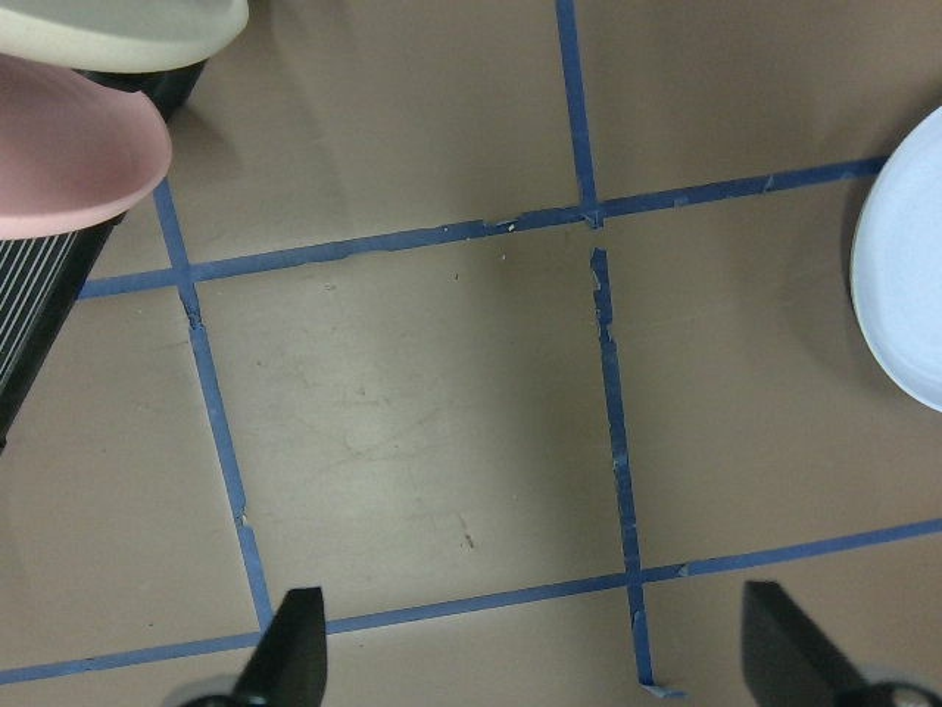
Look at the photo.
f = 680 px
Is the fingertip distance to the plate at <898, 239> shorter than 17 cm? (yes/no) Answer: No
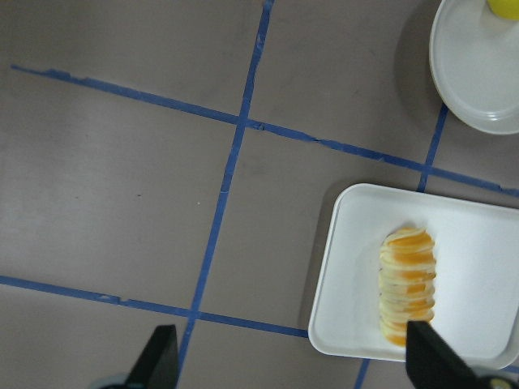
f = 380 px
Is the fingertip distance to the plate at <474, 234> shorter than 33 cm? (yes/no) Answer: No
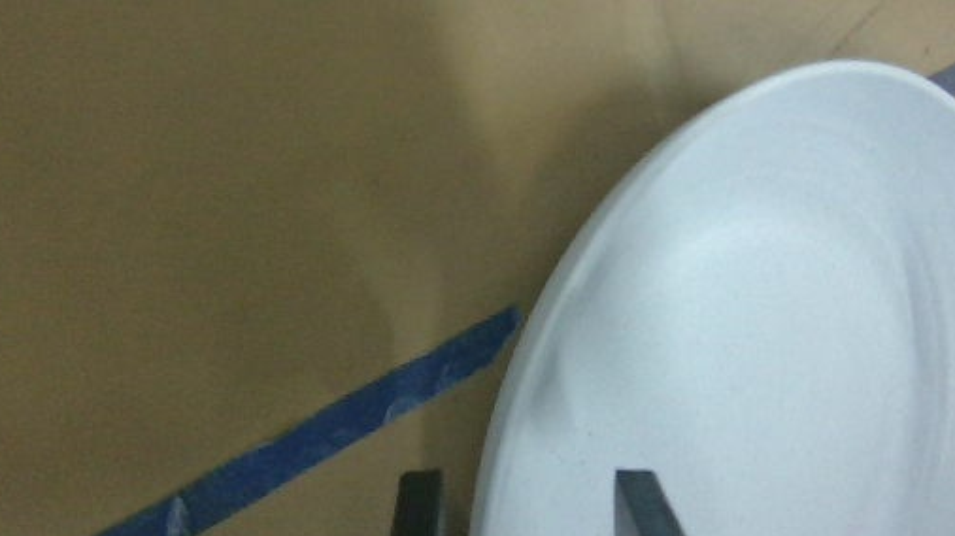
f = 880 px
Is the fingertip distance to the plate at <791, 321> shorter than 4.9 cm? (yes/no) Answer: No
